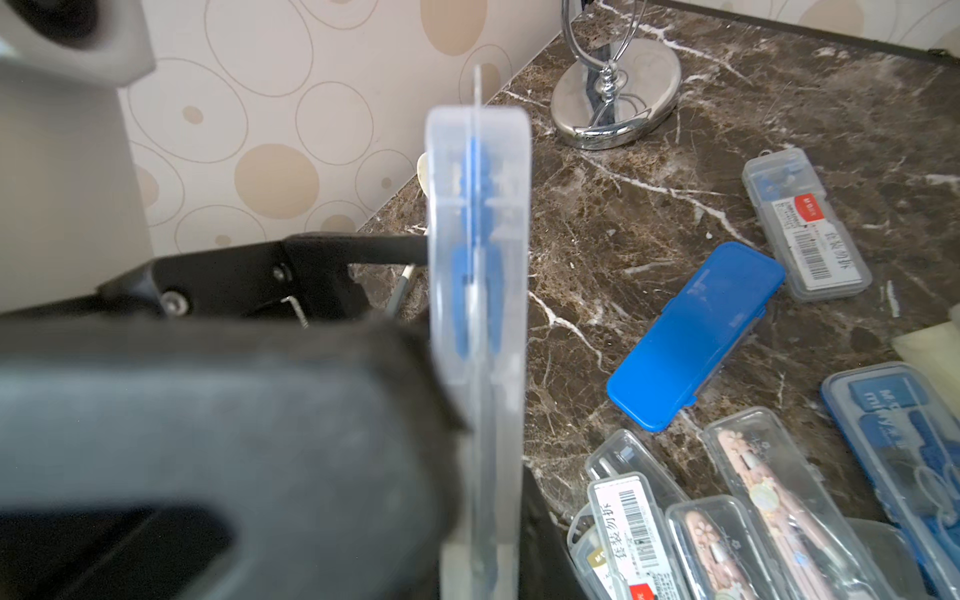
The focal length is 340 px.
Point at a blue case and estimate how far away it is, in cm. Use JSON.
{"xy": [718, 305], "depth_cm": 26.3}
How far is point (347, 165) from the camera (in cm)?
50.7
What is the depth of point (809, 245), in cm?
25.3
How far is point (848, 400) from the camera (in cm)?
21.4
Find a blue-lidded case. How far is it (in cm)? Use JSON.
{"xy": [875, 394], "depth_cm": 20.9}
